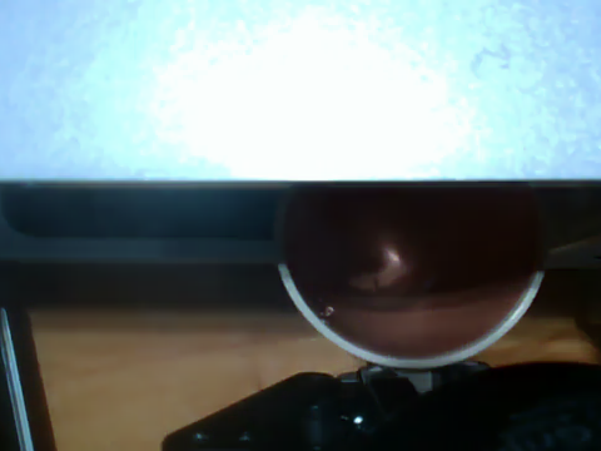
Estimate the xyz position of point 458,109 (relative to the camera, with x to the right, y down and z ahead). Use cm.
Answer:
(2.5, -1.9, 9.1)

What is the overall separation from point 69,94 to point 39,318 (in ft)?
1.03

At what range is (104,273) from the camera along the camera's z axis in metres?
0.37

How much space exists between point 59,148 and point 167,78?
21 mm

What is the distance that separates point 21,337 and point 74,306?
0.126ft

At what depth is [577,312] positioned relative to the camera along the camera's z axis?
0.34m

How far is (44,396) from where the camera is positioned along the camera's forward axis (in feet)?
1.19

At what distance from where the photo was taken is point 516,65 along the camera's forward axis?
91 millimetres

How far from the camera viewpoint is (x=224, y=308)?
36.0 centimetres

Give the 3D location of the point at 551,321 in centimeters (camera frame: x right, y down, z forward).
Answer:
(15.1, 5.8, 34.1)

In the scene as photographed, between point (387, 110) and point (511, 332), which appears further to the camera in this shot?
point (511, 332)

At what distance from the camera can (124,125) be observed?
95 mm

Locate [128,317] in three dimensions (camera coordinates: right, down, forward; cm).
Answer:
(-11.1, 5.9, 36.5)

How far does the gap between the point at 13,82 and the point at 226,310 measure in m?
0.27

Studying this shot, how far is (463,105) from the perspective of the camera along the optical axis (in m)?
0.09

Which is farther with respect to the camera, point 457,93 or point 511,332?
point 511,332

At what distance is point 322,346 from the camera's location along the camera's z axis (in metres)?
0.35

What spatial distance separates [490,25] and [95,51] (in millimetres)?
66

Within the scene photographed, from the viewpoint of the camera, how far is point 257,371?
352 millimetres

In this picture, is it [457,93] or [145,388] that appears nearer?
[457,93]

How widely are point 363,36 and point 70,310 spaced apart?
0.33 metres
